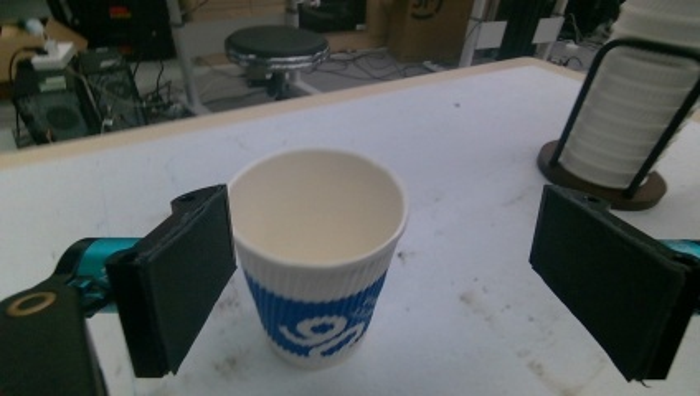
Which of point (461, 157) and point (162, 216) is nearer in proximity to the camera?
point (162, 216)

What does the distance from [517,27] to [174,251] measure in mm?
1514

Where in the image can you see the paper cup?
[319,248]

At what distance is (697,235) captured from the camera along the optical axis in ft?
0.936

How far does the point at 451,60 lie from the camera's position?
103.37 inches

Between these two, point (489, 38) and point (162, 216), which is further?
point (489, 38)

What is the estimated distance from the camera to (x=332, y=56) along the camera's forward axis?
2.629 metres

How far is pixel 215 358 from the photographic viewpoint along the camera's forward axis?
189 mm

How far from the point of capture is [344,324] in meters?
0.157

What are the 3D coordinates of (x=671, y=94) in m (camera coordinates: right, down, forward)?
(0.232, -0.074, 0.257)

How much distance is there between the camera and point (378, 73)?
2.399 metres

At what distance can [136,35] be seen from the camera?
2240 millimetres

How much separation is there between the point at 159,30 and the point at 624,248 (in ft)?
8.913

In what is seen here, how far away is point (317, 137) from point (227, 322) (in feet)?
0.745

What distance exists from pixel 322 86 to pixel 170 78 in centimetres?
87.1

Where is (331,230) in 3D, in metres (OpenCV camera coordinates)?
(-0.010, 0.017, 0.186)

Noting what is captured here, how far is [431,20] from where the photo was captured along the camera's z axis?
2463mm

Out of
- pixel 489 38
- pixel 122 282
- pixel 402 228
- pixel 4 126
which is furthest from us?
pixel 489 38
